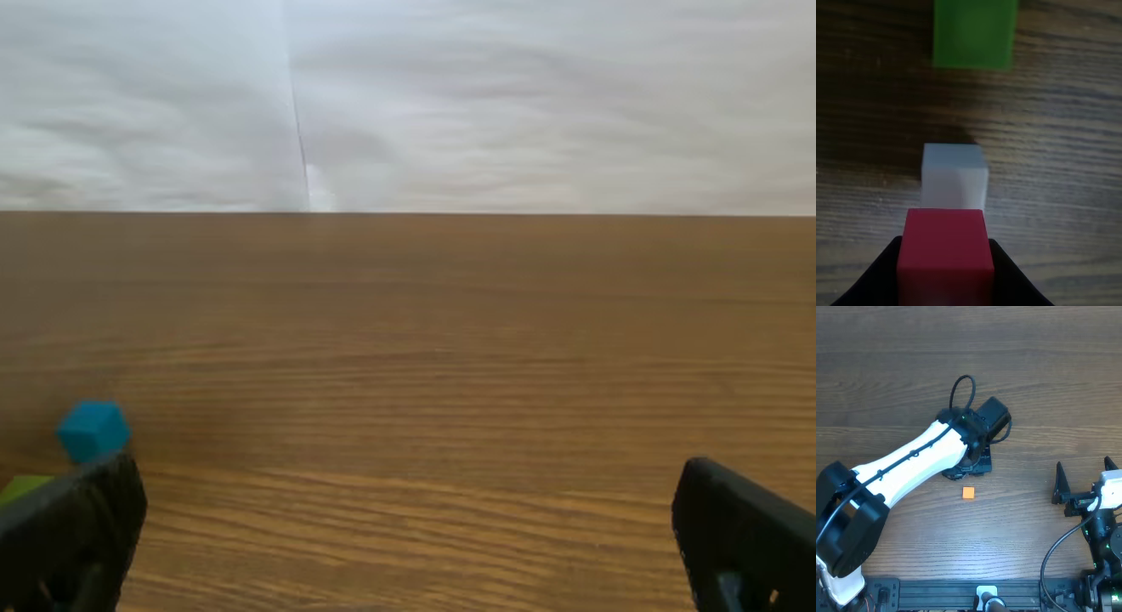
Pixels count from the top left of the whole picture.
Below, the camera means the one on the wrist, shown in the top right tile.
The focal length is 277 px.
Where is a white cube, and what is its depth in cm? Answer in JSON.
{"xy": [954, 173], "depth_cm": 10.5}
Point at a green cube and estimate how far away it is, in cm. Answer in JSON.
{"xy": [974, 31], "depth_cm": 8.5}
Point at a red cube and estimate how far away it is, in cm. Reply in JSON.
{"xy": [946, 249], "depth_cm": 7.7}
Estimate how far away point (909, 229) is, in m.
0.084
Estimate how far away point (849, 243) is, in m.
0.150
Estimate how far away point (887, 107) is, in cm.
12.2
